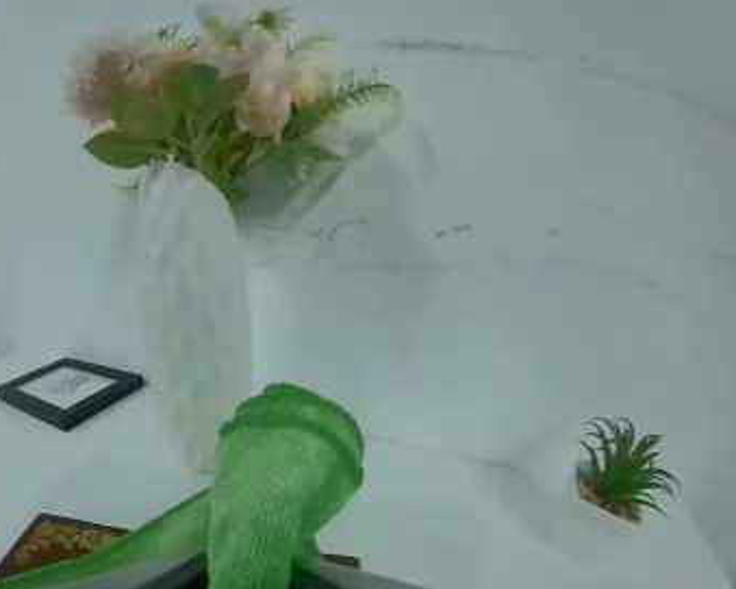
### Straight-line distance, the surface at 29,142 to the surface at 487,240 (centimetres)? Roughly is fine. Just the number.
52

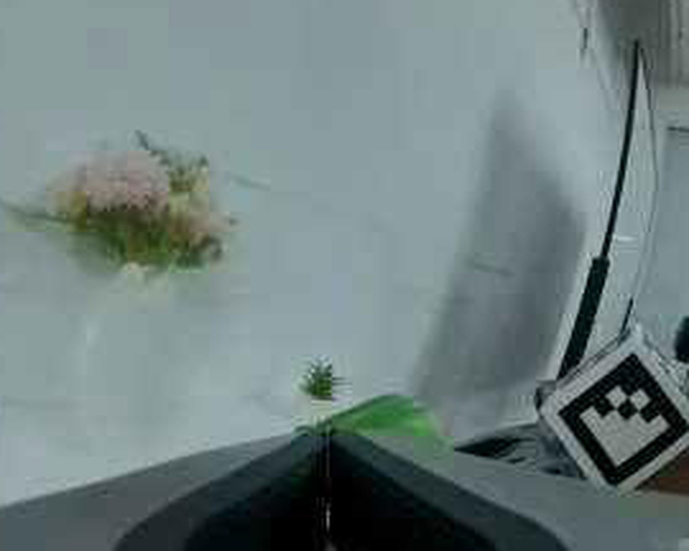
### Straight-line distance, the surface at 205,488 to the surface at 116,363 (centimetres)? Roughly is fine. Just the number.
43

